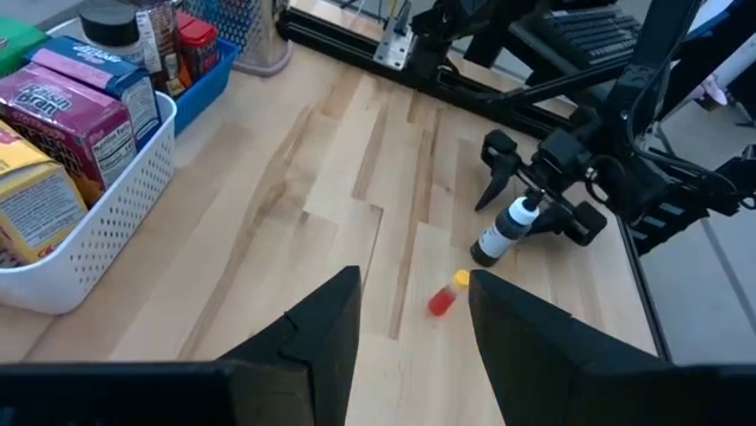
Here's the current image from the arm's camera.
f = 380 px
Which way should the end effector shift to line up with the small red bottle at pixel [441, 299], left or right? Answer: Right.
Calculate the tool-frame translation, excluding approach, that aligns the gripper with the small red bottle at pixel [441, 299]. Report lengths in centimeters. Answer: It's 4.8 centimeters to the right and 15.2 centimeters down.
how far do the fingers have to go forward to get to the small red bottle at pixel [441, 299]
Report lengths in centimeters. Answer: 23.2 centimeters from the fingertips.
